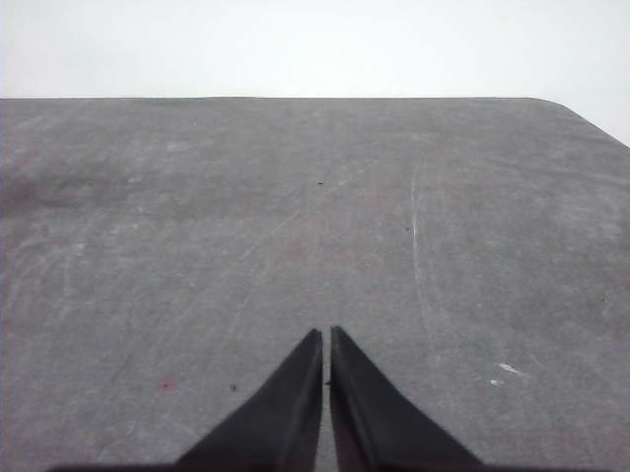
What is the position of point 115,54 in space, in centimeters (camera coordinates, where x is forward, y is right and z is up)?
(65.3, -28.4, 26.0)

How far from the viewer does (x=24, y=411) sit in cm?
23.5

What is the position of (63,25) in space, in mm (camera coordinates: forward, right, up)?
(632, -348, 291)

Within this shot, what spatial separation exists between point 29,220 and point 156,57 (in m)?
0.36

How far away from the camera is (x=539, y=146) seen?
533mm

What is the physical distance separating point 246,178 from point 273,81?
27.8cm

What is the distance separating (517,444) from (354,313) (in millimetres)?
118

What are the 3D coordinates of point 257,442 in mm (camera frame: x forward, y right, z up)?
(72, -9, -33)

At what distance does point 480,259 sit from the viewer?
34.5 centimetres

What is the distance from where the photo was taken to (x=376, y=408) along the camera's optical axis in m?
0.08

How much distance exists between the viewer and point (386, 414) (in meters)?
0.08

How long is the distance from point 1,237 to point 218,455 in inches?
15.12

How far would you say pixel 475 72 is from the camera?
0.68m

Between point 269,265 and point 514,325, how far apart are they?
0.571 feet

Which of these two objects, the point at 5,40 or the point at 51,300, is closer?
the point at 51,300

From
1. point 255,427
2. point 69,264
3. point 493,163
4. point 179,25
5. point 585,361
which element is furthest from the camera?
point 179,25

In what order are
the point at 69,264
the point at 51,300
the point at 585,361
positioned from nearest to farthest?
the point at 585,361, the point at 51,300, the point at 69,264

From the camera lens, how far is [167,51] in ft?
2.14

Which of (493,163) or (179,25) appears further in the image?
(179,25)

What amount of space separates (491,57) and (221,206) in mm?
490

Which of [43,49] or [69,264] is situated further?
[43,49]

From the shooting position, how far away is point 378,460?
0.07 meters

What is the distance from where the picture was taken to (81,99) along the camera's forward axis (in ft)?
2.22
